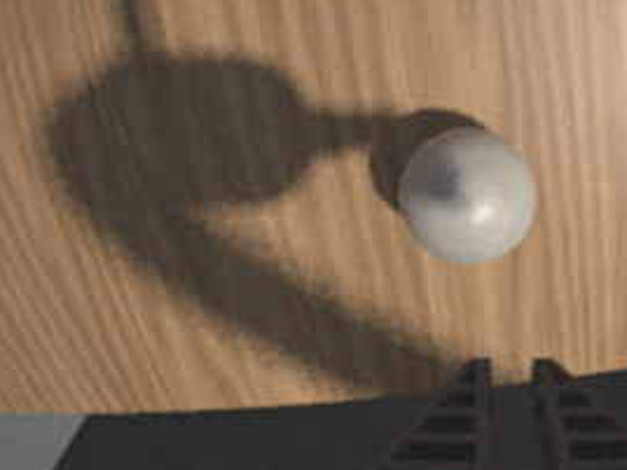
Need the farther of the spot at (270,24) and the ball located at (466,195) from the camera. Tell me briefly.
The spot at (270,24).

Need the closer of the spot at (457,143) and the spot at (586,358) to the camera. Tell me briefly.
The spot at (457,143) is closest.

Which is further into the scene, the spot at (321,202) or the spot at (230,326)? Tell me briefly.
The spot at (230,326) is more distant.

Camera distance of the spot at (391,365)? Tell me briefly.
Its depth is about 12.2 inches.

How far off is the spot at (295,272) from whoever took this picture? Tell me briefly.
It's 11.7 inches away.

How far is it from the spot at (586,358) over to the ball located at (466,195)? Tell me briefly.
About 5.8 inches.

